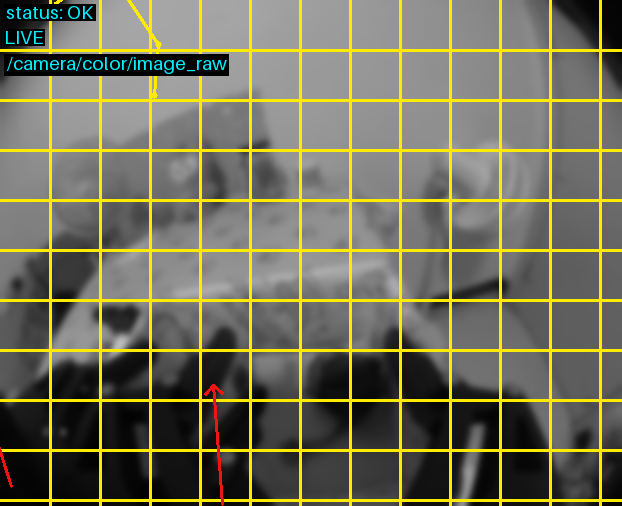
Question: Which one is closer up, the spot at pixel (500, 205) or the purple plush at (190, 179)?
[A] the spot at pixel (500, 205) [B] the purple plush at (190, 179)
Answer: [A]

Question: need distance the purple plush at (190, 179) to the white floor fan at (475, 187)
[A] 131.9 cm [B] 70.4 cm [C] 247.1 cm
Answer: [B]

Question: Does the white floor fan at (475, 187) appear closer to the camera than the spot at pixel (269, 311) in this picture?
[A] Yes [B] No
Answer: [B]

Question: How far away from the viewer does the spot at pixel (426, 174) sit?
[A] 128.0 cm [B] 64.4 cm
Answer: [B]

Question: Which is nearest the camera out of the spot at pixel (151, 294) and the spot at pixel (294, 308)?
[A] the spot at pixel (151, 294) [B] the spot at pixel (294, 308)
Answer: [B]

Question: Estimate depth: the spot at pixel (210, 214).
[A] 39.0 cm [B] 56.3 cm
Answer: [B]

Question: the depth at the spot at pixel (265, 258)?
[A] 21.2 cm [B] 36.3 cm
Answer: [B]

